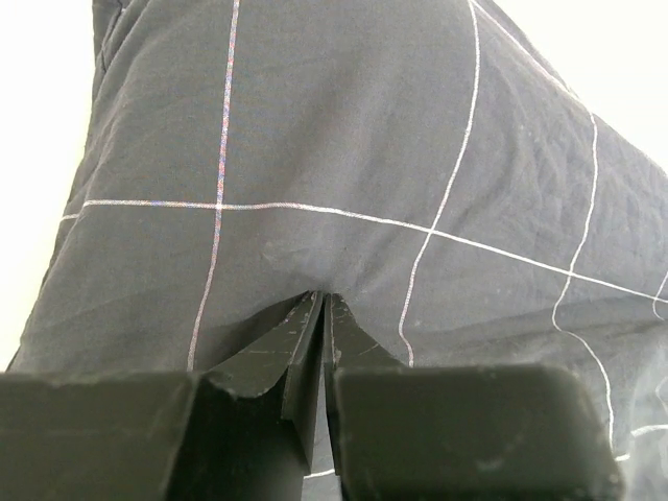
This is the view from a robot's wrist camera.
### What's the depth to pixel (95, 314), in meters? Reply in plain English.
In this image, the depth of pixel (95, 314) is roughly 0.120 m.

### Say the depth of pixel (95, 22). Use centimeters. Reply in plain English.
The camera is separated from pixel (95, 22) by 13.6 cm.

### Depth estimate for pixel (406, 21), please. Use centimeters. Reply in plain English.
Measured from the camera, pixel (406, 21) is 15.8 cm away.

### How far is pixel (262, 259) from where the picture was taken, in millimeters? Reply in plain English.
Pixel (262, 259) appears at a camera distance of 133 mm.

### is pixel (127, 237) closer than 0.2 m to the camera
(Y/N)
Y

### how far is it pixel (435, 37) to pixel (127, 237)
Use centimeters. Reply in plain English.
The actual distance between pixel (435, 37) and pixel (127, 237) is close to 13.9 cm.

